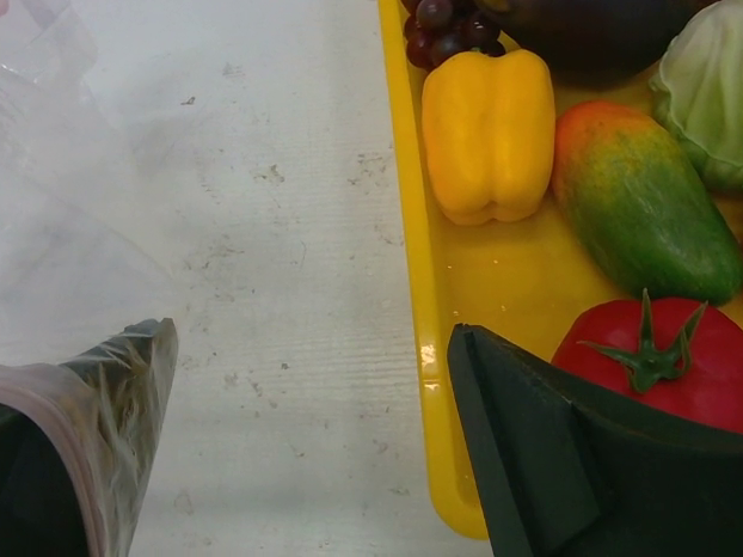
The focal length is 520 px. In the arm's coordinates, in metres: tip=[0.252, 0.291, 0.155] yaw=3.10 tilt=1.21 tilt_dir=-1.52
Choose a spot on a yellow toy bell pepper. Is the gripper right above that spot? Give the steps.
Yellow toy bell pepper: pixel (489, 96)
Going straight down, the gripper lands at: (379, 386)
Error right in the image: about 0.067 m
Error up in the image: about 0.129 m
Image right, in the arm's axes = (cos(yaw), sin(yaw)) = (cos(3.10), sin(3.10)) = (-0.999, 0.042)
Image up, in the arm's axes = (-sin(yaw), cos(yaw)) = (-0.042, -0.999)
Move = error right * image right + error up * image up = 0.067 * (-0.999, 0.042) + 0.129 * (-0.042, -0.999) = (-0.072, -0.126) m
Goal = tip + move = (0.252, 0.291) + (-0.072, -0.126) = (0.180, 0.165) m
Distance to move = sqrt((-0.072)^2 + (-0.126)^2) = 0.145 m
Lined up (within 0.02 m)? 0.145 >= 0.02, so no
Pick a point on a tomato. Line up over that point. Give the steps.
Tomato: pixel (630, 347)
Going straight down, the gripper lands at: (379, 386)
Error right in the image: about 0.110 m
Error up in the image: about 0.007 m
Image right, in the arm's axes = (cos(yaw), sin(yaw)) = (cos(3.10), sin(3.10)) = (-0.999, 0.042)
Image up, in the arm's axes = (-sin(yaw), cos(yaw)) = (-0.042, -0.999)
Move = error right * image right + error up * image up = 0.110 * (-0.999, 0.042) + 0.007 * (-0.042, -0.999) = (-0.110, -0.002) m
Goal = tip + move = (0.252, 0.291) + (-0.110, -0.002) = (0.142, 0.289) m
Distance to move = sqrt((-0.110)^2 + (-0.002)^2) = 0.110 m
Lined up already (within 0.02 m)? 0.110 >= 0.02, so no
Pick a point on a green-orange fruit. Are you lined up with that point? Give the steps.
Green-orange fruit: pixel (648, 222)
Going straight down, the gripper lands at: (379, 386)
Error right in the image: about 0.129 m
Error up in the image: about 0.061 m
Image right, in the arm's axes = (cos(yaw), sin(yaw)) = (cos(3.10), sin(3.10)) = (-0.999, 0.042)
Image up, in the arm's axes = (-sin(yaw), cos(yaw)) = (-0.042, -0.999)
Move = error right * image right + error up * image up = 0.129 * (-0.999, 0.042) + 0.061 * (-0.042, -0.999) = (-0.131, -0.056) m
Goal = tip + move = (0.252, 0.291) + (-0.131, -0.056) = (0.121, 0.235) m
Distance to move = sqrt((-0.131)^2 + (-0.056)^2) = 0.142 m
Lined up (within 0.02 m)? 0.142 >= 0.02, so no
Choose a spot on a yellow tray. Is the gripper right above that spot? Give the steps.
Yellow tray: pixel (503, 276)
Going straight down, the gripper lands at: (379, 386)
Error right in the image: about 0.072 m
Error up in the image: about 0.058 m
Image right, in the arm's axes = (cos(yaw), sin(yaw)) = (cos(3.10), sin(3.10)) = (-0.999, 0.042)
Image up, in the arm's axes = (-sin(yaw), cos(yaw)) = (-0.042, -0.999)
Move = error right * image right + error up * image up = 0.072 * (-0.999, 0.042) + 0.058 * (-0.042, -0.999) = (-0.074, -0.055) m
Goal = tip + move = (0.252, 0.291) + (-0.074, -0.055) = (0.178, 0.236) m
Distance to move = sqrt((-0.074)^2 + (-0.055)^2) = 0.092 m
Lined up (within 0.02 m)? 0.092 >= 0.02, so no
